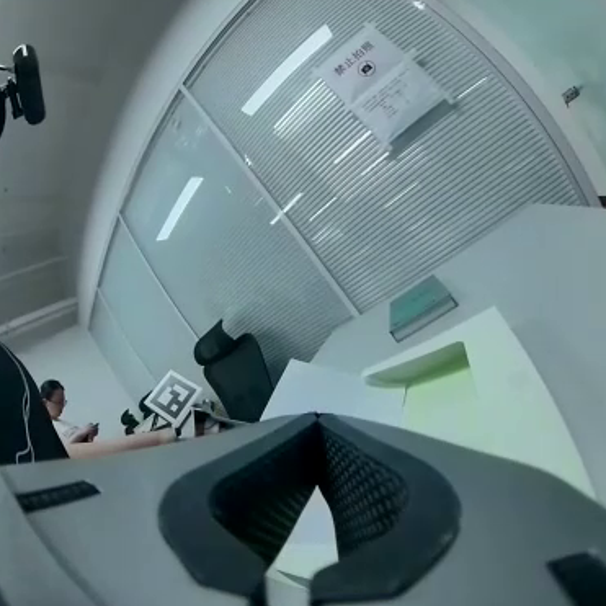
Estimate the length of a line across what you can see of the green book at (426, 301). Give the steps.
Real span ≈ 16.5 cm
Endpoints: (391, 324), (446, 289)
Span in pixels = √((446 − 391)² + (324 − 289)²) = 65 px
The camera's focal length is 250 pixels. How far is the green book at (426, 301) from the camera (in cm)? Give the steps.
Depth = focal length × real span / span in pixels = 250 × 16.5 / 65 = 63.5 cm
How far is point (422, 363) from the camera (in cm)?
35.7
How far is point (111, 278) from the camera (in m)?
1.959
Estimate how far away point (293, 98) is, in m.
0.946
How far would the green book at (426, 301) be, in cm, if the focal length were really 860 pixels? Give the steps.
Depth = focal length × real span / span in pixels = 860 × 16.5 / 65 = 218.3 cm
